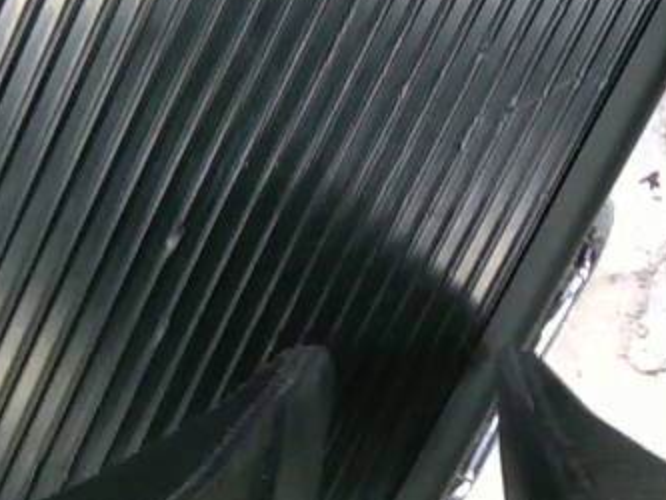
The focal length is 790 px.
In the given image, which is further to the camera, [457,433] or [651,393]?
[651,393]

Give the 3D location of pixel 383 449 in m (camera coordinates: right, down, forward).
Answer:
(0.011, 0.041, 0.162)

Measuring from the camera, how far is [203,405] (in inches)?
6.02

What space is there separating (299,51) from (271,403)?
0.202ft

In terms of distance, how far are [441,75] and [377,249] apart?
0.03 m

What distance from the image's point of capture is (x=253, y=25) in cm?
13.5

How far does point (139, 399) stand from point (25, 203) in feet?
0.13

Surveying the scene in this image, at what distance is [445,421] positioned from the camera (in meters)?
0.16

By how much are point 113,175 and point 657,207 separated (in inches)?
6.35

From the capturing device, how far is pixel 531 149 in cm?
14.9

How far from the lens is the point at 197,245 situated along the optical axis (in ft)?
0.47

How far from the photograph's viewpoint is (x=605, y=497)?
74 millimetres

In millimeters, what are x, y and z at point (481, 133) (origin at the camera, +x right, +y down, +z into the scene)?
(28, -22, 146)

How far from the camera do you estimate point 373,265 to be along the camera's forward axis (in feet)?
0.49

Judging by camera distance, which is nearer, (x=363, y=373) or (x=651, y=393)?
(x=363, y=373)

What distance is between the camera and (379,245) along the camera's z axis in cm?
14.9

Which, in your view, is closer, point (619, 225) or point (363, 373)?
point (363, 373)
